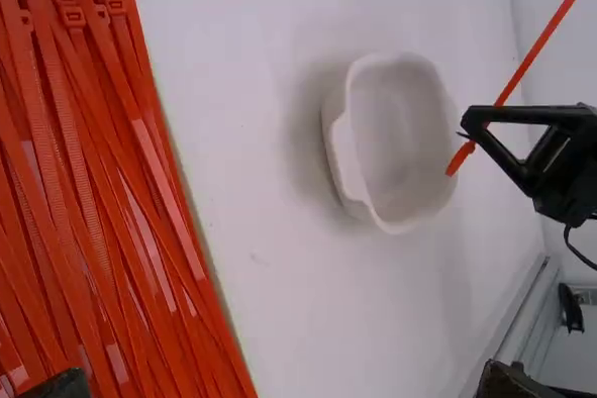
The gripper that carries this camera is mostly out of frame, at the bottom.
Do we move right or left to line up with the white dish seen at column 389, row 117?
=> Right.
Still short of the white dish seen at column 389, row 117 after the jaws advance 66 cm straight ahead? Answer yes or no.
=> No.
